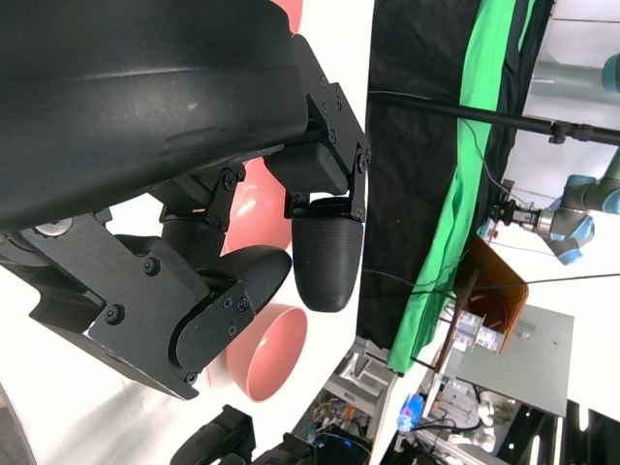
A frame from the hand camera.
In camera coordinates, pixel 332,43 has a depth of 45.5 cm.
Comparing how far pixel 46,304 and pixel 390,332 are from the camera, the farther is pixel 390,332.
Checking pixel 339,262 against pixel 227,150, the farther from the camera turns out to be pixel 339,262.
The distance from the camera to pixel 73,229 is 6.8 cm.
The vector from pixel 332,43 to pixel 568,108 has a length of 125.8 cm.
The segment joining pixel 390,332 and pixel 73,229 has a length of 102.9 cm.
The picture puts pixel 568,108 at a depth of 133.9 cm.
